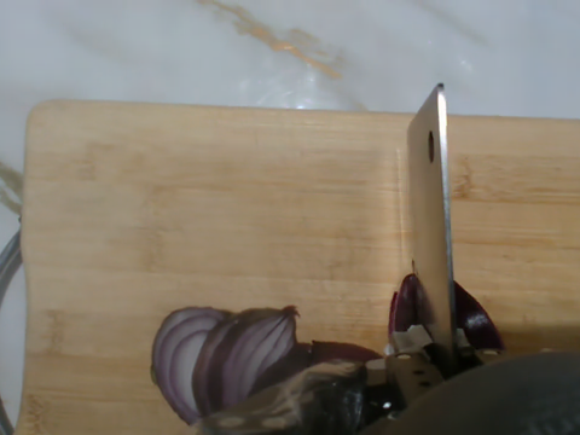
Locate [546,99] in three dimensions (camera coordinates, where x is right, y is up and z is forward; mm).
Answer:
(124, 57, 258)

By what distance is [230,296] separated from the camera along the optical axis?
0.254 m

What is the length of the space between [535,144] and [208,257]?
157 mm

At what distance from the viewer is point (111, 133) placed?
26.2cm

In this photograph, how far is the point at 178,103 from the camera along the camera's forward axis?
0.915 ft

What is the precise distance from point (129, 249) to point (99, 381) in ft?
0.204

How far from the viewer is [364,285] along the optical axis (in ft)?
0.811

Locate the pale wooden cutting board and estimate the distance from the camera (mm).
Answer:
(180, 207), 258 mm

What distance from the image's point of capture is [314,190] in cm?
25.1

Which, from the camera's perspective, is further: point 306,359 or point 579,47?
point 579,47

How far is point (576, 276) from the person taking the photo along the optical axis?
0.235 m

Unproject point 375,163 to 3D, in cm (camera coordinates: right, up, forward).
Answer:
(3.9, 2.5, 24.8)

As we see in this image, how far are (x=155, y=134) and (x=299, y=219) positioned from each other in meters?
0.077

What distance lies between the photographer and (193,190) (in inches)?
10.13

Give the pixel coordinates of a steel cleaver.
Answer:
[431,230]

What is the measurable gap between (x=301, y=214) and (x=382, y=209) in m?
0.037

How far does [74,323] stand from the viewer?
0.861 feet

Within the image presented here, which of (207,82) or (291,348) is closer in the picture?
(291,348)

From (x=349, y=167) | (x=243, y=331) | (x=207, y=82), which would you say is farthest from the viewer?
(x=207, y=82)

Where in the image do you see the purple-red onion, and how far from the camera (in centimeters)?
(228, 355), 22.0 centimeters
